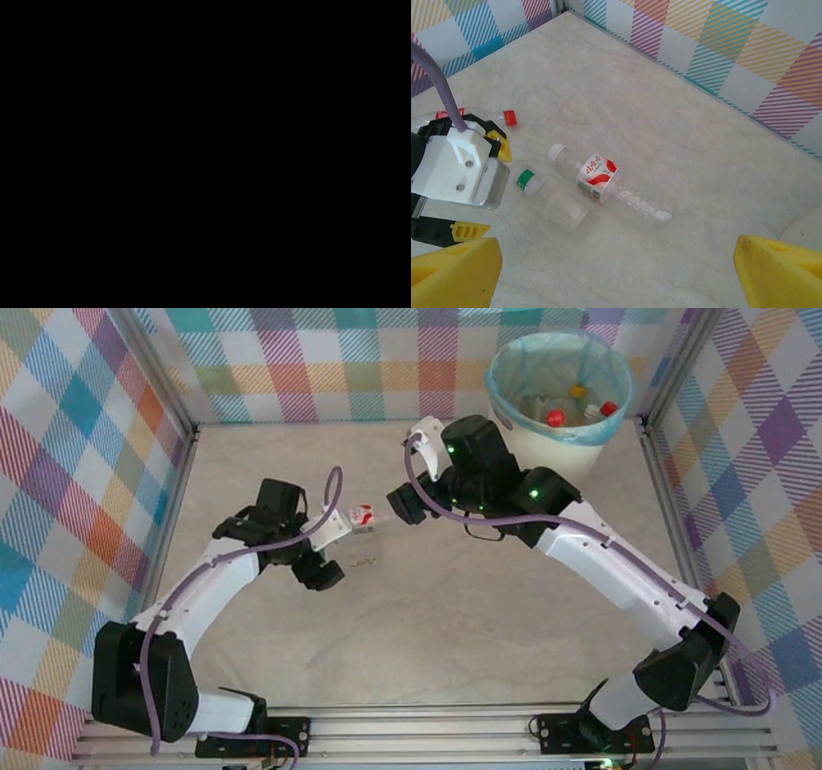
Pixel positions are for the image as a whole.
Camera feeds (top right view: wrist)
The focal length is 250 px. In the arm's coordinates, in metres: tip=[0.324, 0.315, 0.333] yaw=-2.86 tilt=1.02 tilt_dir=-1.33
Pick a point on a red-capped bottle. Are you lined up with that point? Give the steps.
Red-capped bottle: pixel (509, 117)
Spot straight below the gripper: (603, 295)
Error right in the image ≈ -0.183 m
Error up in the image ≈ 0.293 m
Image right, in the arm's axes = (cos(yaw), sin(yaw)) = (cos(-2.86), sin(-2.86)) = (-0.961, -0.278)
Image up, in the arm's axes = (-sin(yaw), cos(yaw)) = (0.278, -0.961)
Move = error right × image right + error up × image up = -0.183 × (-0.961, -0.278) + 0.293 × (0.278, -0.961) = (0.257, -0.231) m
Goal = tip + move = (0.324, 0.315) + (0.257, -0.231) = (0.581, 0.084) m
Distance to move = √(0.257² + (-0.231)²) = 0.346 m
Lined up (within 0.02 m)? 0.346 ≥ 0.02, so no
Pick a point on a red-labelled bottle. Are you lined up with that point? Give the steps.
Red-labelled bottle: pixel (599, 175)
Spot straight below the gripper: (603, 295)
Error right in the image ≈ -0.011 m
Error up in the image ≈ 0.158 m
Image right, in the arm's axes = (cos(yaw), sin(yaw)) = (cos(-2.86), sin(-2.86)) = (-0.961, -0.278)
Image up, in the arm's axes = (-sin(yaw), cos(yaw)) = (0.278, -0.961)
Move = error right × image right + error up × image up = -0.011 × (-0.961, -0.278) + 0.158 × (0.278, -0.961) = (0.054, -0.149) m
Goal = tip + move = (0.324, 0.315) + (0.054, -0.149) = (0.378, 0.166) m
Distance to move = √(0.054² + (-0.149)²) = 0.158 m
Lined up (within 0.02 m)? 0.158 ≥ 0.02, so no
